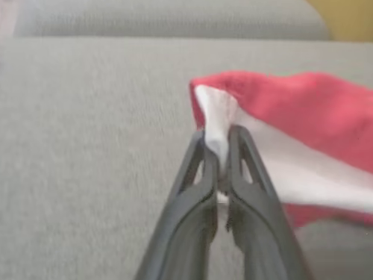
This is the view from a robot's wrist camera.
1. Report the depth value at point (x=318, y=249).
21.7 cm
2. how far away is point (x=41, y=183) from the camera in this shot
23.7 cm
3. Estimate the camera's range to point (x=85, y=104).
30.1 cm
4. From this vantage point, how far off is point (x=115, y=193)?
23.5 cm
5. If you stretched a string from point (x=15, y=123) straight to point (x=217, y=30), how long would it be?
40.4 cm
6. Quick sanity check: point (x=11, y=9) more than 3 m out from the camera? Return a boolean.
false
